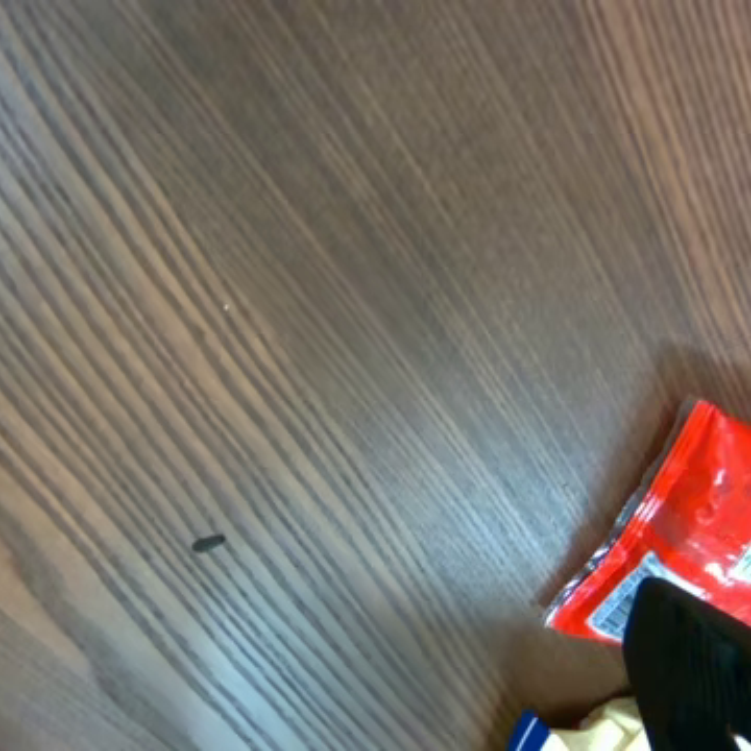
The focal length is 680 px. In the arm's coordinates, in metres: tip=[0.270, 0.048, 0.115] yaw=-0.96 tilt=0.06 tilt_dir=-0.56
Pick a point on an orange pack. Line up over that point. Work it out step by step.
Orange pack: pixel (749, 522)
Where the gripper would land: (265, 312)
Offset right in the picture ≈ 0.171 m
Offset up in the picture ≈ -0.075 m
Picture right, in the arm's axes = (cos(yaw), sin(yaw)) = (cos(-0.96), sin(-0.96)) = (0.574, -0.819)
Picture up, in the arm's axes = (-sin(yaw), cos(yaw)) = (0.819, 0.574)
Move = offset right × picture right + offset up × picture up = 0.171 × (0.574, -0.819) + (-0.075) × (0.819, 0.574) = (0.037, -0.183) m
Goal = tip + move = (0.270, 0.048) + (0.037, -0.183) = (0.307, -0.135) m
Distance to move = √(0.037² + (-0.183)²) = 0.187 m
Lined up before moving (within 0.02 m)? 0.187 ≥ 0.02, so no
